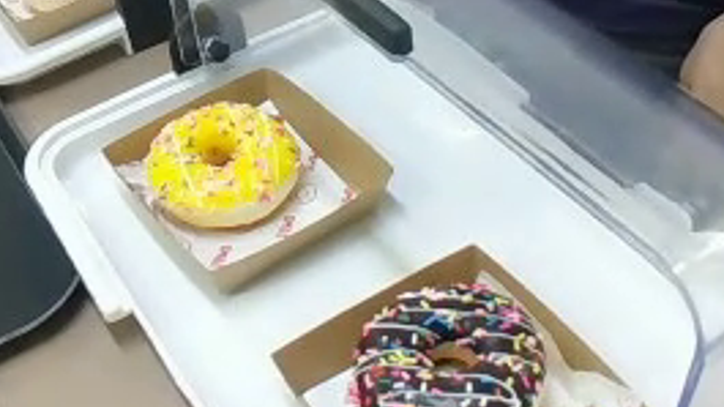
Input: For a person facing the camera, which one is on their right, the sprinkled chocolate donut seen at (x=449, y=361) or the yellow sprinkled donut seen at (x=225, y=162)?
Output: the yellow sprinkled donut
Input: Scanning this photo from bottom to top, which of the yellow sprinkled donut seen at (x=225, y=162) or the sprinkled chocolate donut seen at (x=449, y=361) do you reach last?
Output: the yellow sprinkled donut
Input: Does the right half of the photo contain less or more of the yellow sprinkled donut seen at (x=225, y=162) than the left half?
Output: less
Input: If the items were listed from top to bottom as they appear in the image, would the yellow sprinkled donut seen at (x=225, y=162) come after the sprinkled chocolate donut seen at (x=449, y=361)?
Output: no
